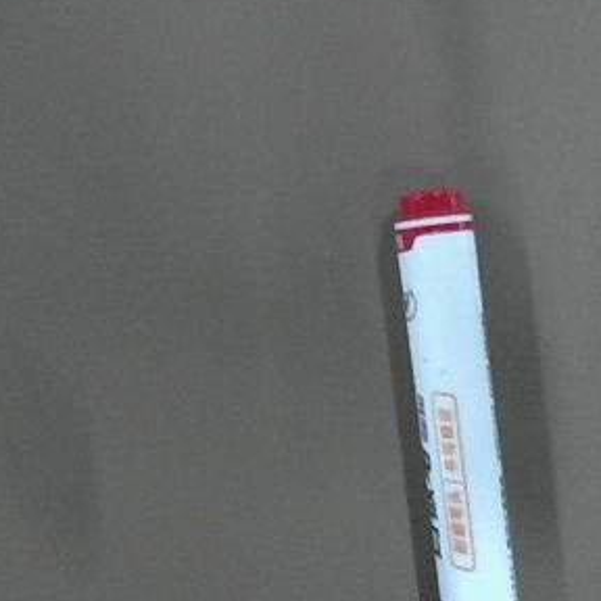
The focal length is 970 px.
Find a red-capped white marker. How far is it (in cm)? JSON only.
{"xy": [435, 230], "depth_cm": 18.4}
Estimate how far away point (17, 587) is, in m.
0.197
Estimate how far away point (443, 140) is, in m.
0.200
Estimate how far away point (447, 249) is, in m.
0.184
